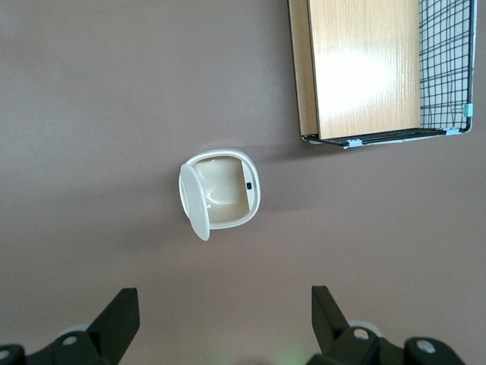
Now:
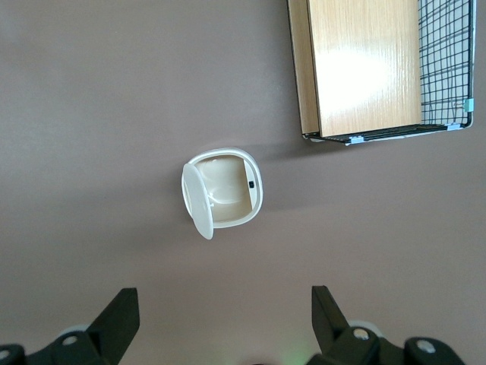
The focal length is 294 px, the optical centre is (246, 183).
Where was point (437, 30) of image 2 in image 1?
[437, 34]
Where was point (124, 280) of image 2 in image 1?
[123, 279]
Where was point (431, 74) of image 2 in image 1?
[431, 78]
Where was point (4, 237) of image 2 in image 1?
[0, 235]
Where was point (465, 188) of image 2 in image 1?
[464, 193]
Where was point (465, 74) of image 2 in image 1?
[464, 78]
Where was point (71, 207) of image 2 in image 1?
[68, 206]
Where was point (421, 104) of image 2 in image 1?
[421, 108]
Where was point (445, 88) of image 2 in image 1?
[444, 92]
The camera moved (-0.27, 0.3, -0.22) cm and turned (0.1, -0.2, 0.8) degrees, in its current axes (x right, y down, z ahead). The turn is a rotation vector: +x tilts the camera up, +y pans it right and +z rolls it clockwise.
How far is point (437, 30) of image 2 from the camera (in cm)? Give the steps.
Same point in image 1: (437, 34)
Lens distortion: small
With the camera's turn undone = (437, 34) rotated by (-0.1, 0.2, -0.8) degrees = (436, 32)
Disparity in y = 32 - 30 = 2 px, too small to triangulate
Estimated depth: about 39.5 cm
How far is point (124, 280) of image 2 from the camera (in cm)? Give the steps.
Same point in image 1: (123, 279)
Lens distortion: small
With the camera's turn undone = (123, 279) rotated by (-0.1, 0.2, -0.8) degrees = (125, 281)
Disparity in x = 125 - 124 = 1 px, too small to triangulate
Estimated depth: about 66.4 cm
